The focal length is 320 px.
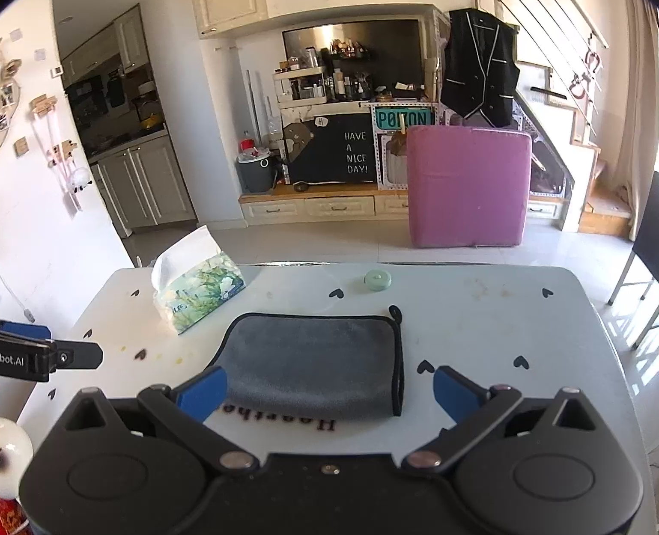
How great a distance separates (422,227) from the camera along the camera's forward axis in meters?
1.836

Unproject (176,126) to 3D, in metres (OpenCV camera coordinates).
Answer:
(-1.098, -1.036, 1.945)

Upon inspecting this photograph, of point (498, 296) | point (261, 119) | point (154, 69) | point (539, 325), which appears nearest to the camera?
point (539, 325)

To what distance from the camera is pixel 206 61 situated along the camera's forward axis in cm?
166.2

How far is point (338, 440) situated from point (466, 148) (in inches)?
65.63

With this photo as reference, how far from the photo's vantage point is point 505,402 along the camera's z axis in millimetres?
72

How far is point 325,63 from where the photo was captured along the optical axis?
1.776 m

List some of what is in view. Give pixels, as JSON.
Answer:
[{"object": "white figurine", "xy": [5, 459]}]

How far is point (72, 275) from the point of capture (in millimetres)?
961

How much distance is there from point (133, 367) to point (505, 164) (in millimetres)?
1920

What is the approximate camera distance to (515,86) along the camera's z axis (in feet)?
4.581

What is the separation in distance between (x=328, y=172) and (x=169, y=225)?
156.8 cm

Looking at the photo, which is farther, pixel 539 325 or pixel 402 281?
pixel 402 281

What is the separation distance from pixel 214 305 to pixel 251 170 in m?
1.811

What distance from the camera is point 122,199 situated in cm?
243.1

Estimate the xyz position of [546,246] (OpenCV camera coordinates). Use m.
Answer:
(1.476, -0.170, 1.805)

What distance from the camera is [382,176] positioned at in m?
2.031

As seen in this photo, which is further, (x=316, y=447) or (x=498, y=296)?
(x=498, y=296)
